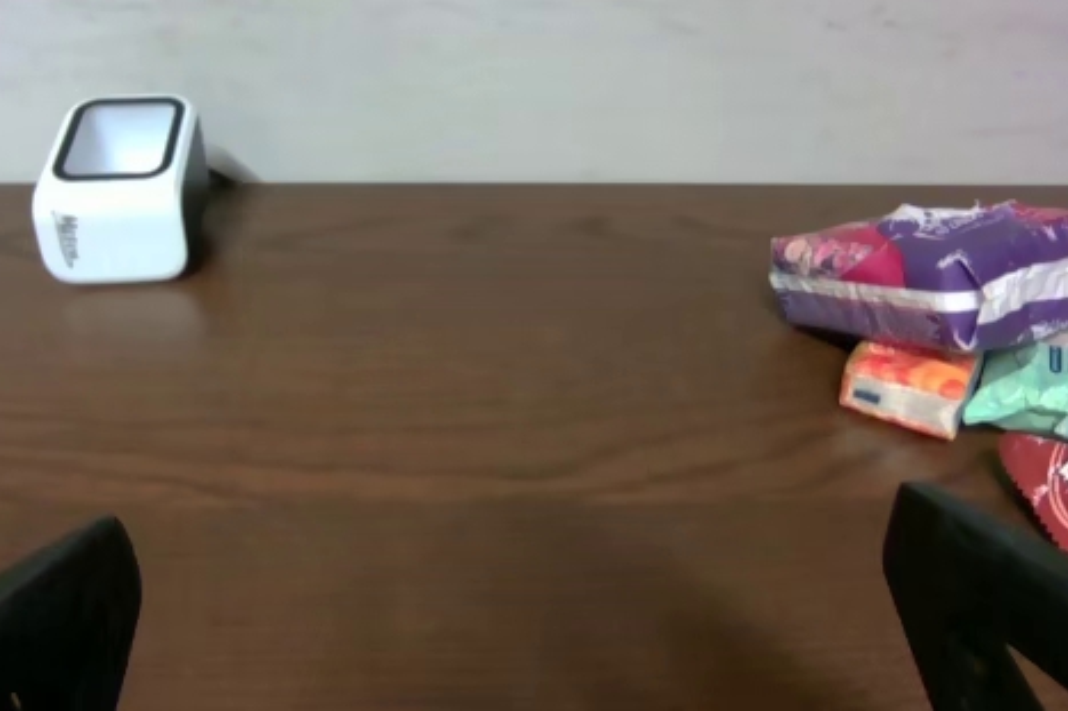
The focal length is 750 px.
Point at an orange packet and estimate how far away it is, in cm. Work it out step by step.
Pixel: (906, 382)
Opposite edges: (898, 424), (916, 349)
Apparent size = sqrt((916 - 898)^2 + (424 - 349)^2) = 77 px
Real size: about 3.8 cm
Depth = focal length * real size / apparent size = 750 * 3.8 / 77 = 37.0 cm
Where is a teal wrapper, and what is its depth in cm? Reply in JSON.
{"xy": [1059, 389], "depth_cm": 34.4}
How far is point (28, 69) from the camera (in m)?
0.571
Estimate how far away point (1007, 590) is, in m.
0.073
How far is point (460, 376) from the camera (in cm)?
39.9
